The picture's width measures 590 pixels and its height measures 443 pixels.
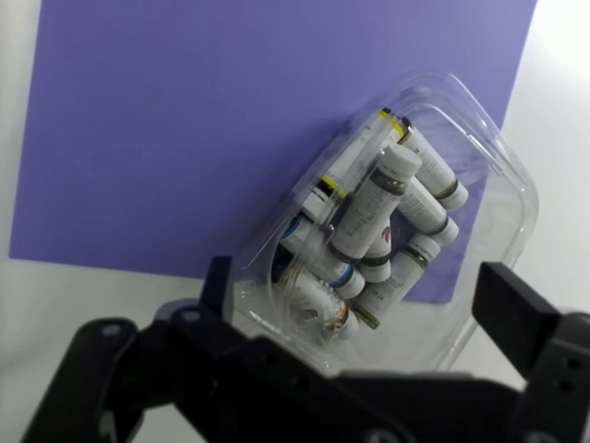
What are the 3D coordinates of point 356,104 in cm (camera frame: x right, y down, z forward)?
(4.2, -8.1, 31.4)

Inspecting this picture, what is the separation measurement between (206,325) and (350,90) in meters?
0.238

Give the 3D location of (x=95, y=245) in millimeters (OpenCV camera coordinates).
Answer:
(-121, 14, 268)

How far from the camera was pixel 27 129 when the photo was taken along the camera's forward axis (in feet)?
0.793

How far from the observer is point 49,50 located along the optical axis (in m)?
0.239

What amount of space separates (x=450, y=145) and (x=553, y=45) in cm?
12.0

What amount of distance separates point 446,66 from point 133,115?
8.81 inches

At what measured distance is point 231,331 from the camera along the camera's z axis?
0.353 ft

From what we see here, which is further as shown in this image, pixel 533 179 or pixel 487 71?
pixel 533 179

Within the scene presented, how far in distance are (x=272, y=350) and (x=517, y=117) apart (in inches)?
13.72

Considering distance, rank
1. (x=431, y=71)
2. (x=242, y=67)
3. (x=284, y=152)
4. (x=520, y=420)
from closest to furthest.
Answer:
(x=520, y=420) < (x=242, y=67) < (x=284, y=152) < (x=431, y=71)

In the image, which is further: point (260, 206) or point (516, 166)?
point (516, 166)

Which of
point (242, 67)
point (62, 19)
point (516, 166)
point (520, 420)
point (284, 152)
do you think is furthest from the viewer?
point (516, 166)

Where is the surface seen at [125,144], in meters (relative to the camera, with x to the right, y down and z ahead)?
(-0.101, -0.045, 0.263)

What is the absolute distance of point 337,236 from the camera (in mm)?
288

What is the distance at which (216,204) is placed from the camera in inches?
11.48

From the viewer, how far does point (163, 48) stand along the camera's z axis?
0.260 m

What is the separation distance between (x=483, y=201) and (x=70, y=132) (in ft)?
1.014

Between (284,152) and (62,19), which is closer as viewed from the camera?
(62,19)

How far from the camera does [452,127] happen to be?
34.8 cm

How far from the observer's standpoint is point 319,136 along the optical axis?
0.309 metres

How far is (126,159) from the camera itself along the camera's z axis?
265 mm

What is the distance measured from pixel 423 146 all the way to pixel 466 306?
16.0cm
